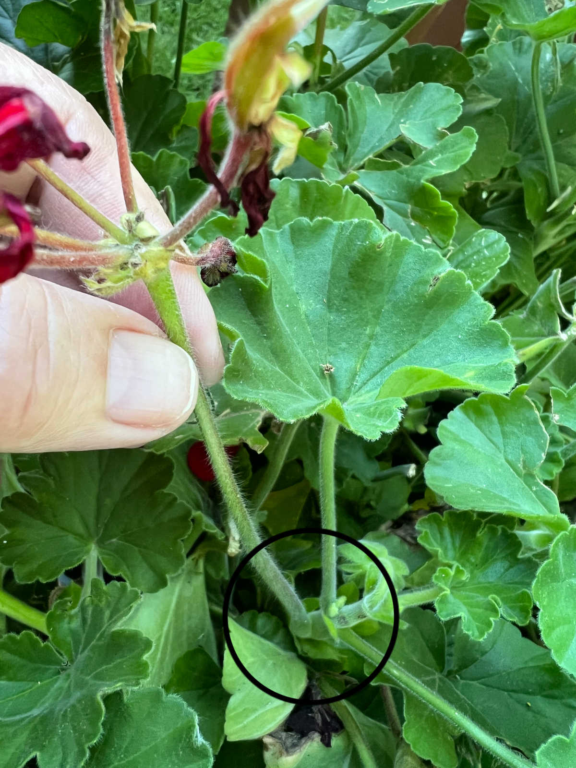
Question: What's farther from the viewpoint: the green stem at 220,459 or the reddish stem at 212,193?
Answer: the green stem

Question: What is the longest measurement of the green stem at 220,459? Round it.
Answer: about 0.07 metres

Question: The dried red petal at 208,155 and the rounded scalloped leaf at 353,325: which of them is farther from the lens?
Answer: the rounded scalloped leaf

